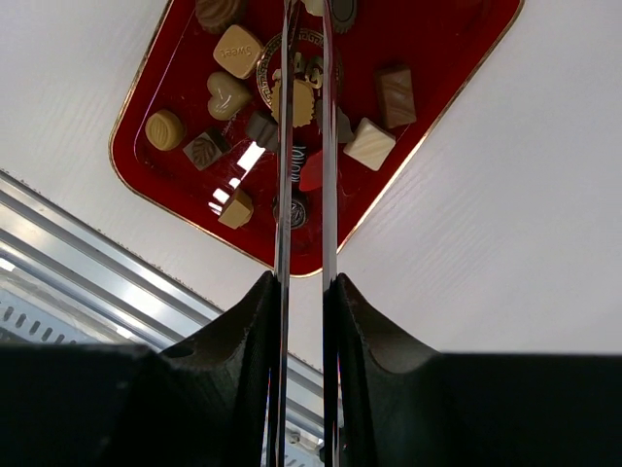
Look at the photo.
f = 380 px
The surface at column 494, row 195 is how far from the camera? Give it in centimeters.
27.4 centimeters.

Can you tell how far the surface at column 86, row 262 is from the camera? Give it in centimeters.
29.6 centimeters.

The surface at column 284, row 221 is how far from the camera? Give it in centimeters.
14.5 centimeters.

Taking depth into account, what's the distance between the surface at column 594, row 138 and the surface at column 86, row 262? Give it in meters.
0.382 meters.

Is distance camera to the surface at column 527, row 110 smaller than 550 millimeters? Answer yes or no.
Yes.

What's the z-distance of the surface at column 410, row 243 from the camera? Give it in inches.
11.4 inches.

